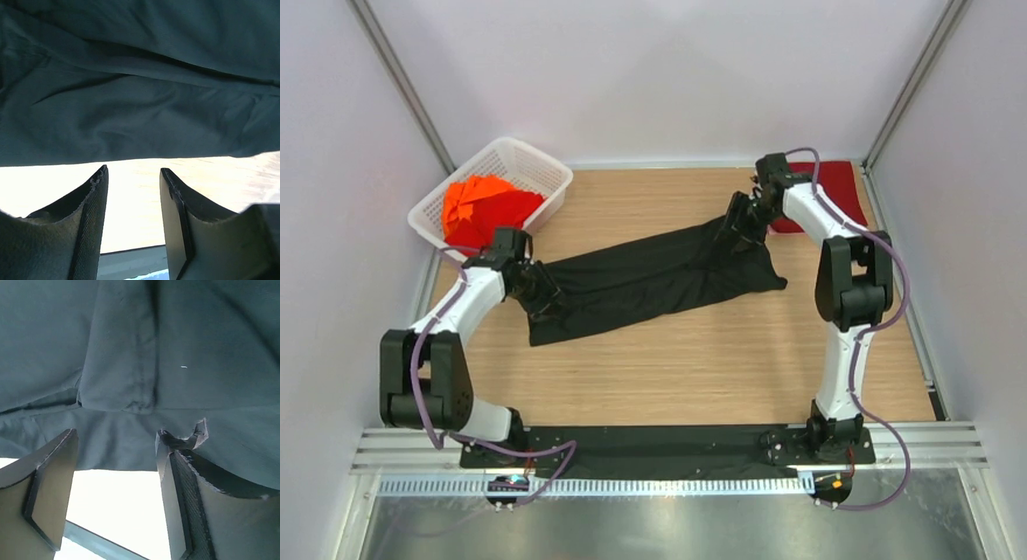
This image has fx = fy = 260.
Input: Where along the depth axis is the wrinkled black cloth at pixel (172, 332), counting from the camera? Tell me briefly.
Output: That's 6.5 in.
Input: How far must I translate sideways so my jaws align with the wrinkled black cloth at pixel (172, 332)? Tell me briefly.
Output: About 1.4 in right.
